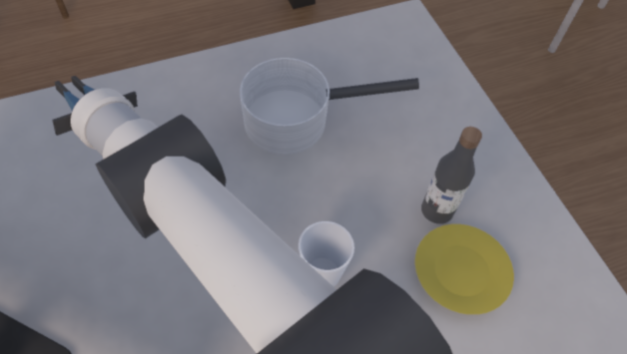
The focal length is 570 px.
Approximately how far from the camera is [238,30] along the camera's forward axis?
7.664 feet

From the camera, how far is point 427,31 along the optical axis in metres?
1.304

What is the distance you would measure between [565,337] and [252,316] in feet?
2.246

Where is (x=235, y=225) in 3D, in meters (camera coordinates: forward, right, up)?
(0.512, -0.071, -0.044)

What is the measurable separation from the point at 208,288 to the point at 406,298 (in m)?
0.197

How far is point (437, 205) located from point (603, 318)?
31.8 centimetres

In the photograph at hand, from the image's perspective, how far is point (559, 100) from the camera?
219.2cm

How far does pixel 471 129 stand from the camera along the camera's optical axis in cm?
86.4

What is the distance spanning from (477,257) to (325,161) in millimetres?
327

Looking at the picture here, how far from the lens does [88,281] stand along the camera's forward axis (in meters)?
0.948

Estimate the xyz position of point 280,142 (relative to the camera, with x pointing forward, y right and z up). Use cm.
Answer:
(106.9, -6.4, 6.6)

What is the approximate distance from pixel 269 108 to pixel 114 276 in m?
0.451

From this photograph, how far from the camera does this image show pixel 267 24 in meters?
2.361

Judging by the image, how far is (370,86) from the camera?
1.064 meters

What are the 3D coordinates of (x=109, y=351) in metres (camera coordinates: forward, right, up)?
(0.888, -0.325, -0.278)

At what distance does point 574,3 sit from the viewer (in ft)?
6.975

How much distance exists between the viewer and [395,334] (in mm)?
382
